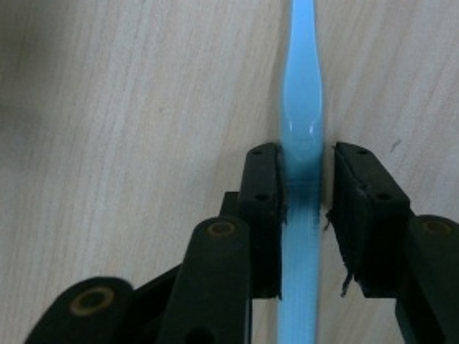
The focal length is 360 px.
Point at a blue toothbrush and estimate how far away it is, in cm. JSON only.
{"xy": [304, 99], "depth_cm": 10.2}
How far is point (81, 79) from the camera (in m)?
0.100
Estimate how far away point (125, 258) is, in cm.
11.2
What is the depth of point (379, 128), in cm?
10.7
